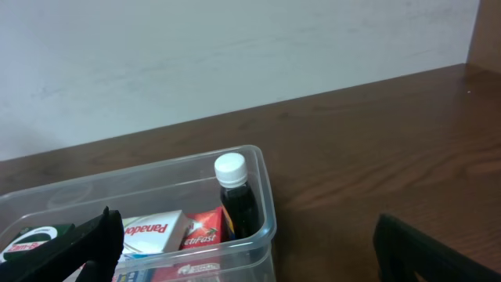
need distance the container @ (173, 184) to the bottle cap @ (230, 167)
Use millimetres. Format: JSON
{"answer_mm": 103}
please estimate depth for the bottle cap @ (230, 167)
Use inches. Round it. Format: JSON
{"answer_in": 9}
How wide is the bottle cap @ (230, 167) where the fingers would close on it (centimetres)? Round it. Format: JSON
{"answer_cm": 3}
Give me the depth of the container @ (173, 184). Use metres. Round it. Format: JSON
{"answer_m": 0.29}
